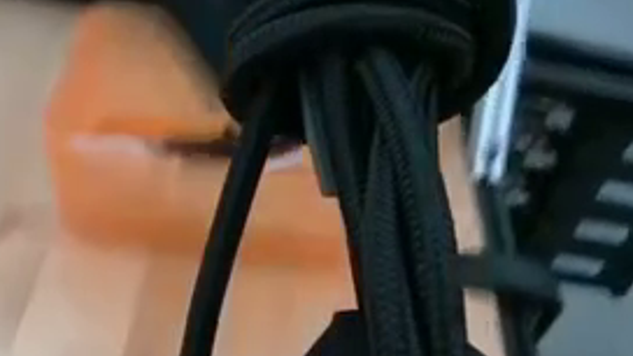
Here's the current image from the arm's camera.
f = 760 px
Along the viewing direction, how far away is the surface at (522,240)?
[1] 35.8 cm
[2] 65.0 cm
2
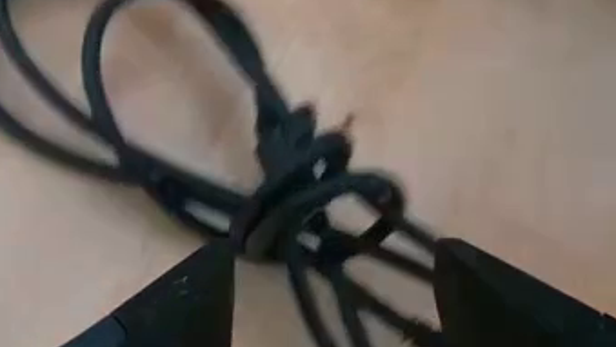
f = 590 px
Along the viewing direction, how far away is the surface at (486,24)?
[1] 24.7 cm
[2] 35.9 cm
1
